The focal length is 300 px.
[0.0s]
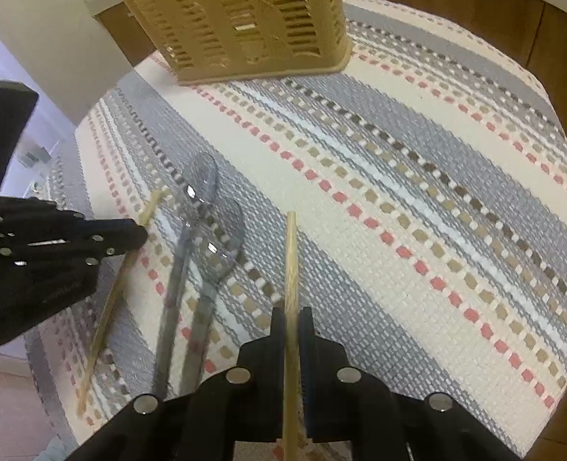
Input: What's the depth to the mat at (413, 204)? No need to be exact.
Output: Around 6 inches.
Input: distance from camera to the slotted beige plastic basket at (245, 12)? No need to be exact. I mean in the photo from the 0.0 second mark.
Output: Around 7 inches.
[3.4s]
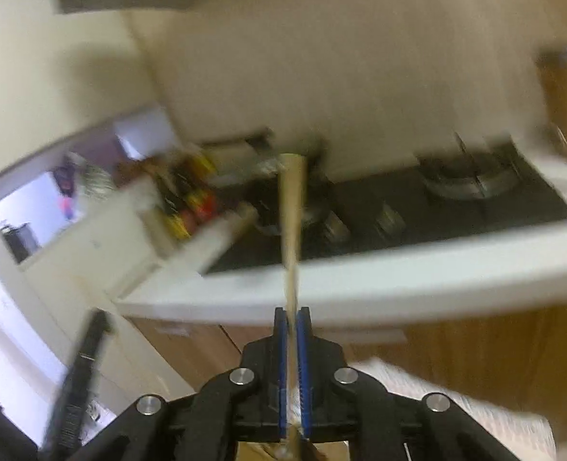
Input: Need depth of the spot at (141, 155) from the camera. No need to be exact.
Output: Around 46 inches.
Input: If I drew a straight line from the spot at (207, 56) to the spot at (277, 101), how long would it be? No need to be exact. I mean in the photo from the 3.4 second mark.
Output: Around 12 inches.
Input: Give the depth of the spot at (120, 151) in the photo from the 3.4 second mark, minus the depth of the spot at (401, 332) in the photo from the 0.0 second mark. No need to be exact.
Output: 42 inches.
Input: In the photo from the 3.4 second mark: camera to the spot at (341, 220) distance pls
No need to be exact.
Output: Around 21 inches.
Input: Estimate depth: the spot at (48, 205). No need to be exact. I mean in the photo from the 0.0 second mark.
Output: Around 6 inches.
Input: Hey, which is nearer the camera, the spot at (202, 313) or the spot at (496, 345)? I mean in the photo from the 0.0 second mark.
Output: The spot at (496, 345).
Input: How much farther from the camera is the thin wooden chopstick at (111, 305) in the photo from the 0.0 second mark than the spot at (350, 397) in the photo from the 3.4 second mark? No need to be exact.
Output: 5 inches.
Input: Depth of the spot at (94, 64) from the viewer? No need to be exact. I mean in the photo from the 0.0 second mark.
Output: Around 24 inches.
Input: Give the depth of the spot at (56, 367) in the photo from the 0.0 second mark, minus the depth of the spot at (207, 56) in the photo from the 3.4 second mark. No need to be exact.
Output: -27 inches.
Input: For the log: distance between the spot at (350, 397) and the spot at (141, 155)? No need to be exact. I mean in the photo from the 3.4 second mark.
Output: Around 52 inches.
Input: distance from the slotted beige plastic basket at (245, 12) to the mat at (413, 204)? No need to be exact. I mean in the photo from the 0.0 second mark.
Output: Around 8 inches.
